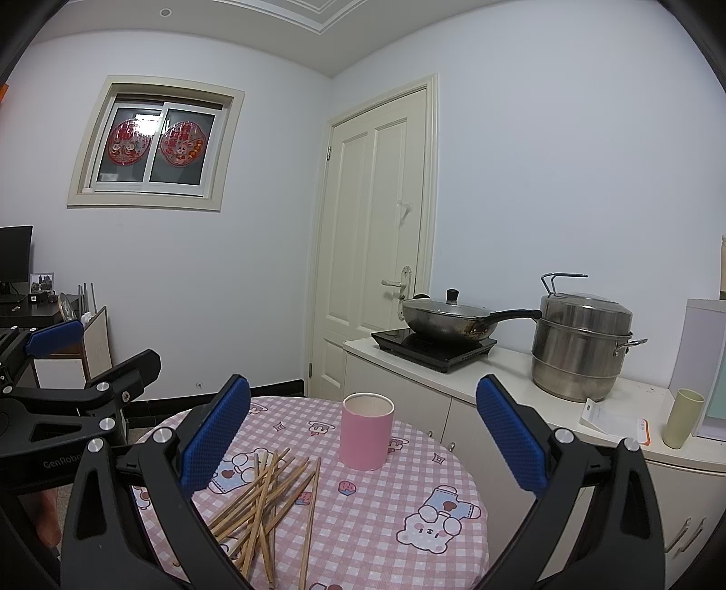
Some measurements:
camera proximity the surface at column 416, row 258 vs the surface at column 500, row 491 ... the surface at column 500, row 491
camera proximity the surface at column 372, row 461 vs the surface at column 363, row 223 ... the surface at column 372, row 461
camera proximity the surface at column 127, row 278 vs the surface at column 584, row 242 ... the surface at column 584, row 242
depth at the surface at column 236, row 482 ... 30.9 centimeters
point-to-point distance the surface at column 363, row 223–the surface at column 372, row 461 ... 130.1 centimeters
